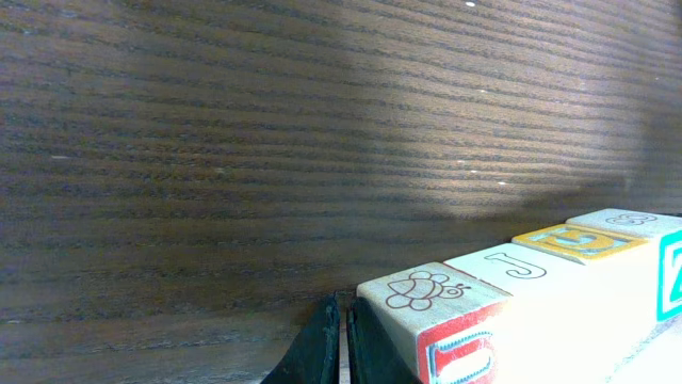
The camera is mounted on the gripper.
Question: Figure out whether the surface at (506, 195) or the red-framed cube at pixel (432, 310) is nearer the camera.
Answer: red-framed cube at pixel (432, 310)

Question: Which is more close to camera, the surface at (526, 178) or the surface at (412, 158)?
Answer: surface at (412, 158)

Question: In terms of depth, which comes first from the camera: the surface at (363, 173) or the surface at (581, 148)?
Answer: surface at (363, 173)

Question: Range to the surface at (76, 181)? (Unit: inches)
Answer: 2.8

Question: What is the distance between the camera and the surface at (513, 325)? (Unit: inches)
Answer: 3.4

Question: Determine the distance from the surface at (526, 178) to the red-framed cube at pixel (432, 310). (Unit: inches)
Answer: 2.8

